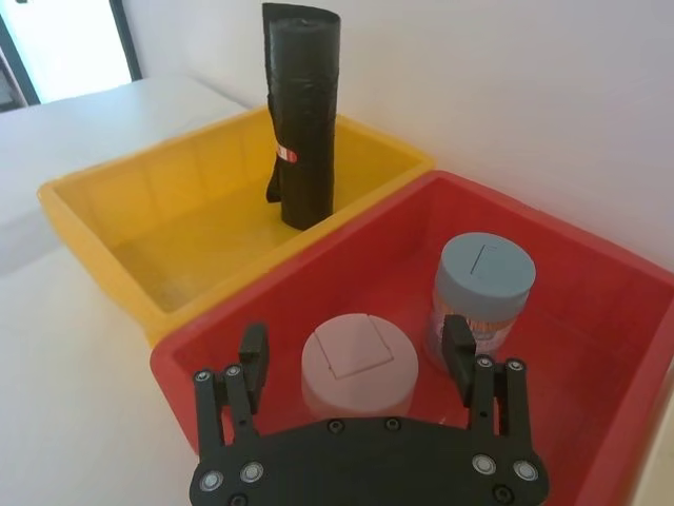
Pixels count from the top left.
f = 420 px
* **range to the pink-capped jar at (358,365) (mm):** 170
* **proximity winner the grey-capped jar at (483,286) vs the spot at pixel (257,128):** grey-capped jar at (483,286)
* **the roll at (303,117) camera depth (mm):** 287
